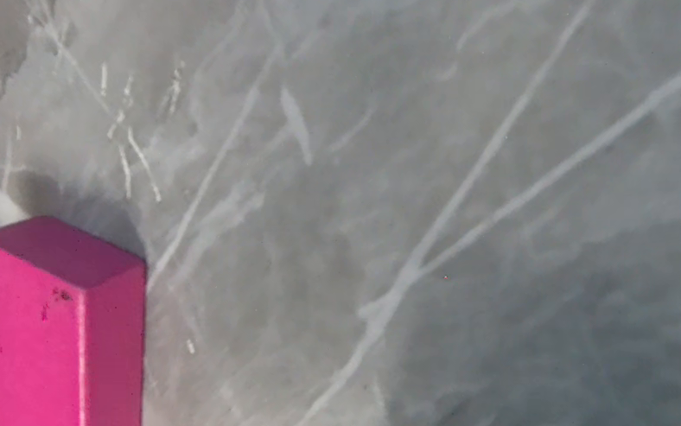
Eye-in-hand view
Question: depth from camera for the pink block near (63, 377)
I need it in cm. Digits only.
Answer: 11.3

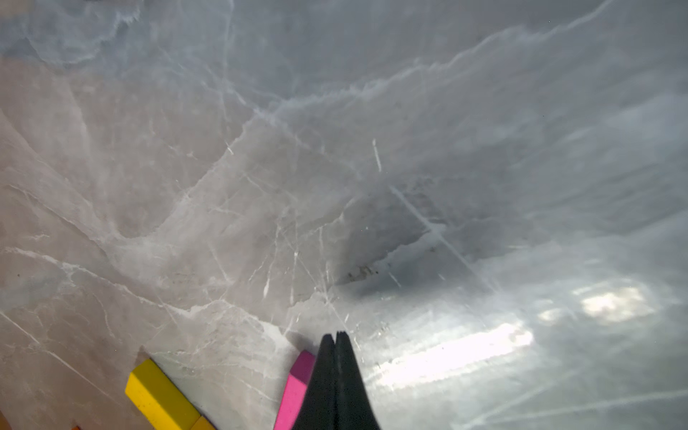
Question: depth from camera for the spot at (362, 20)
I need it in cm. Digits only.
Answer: 8.3

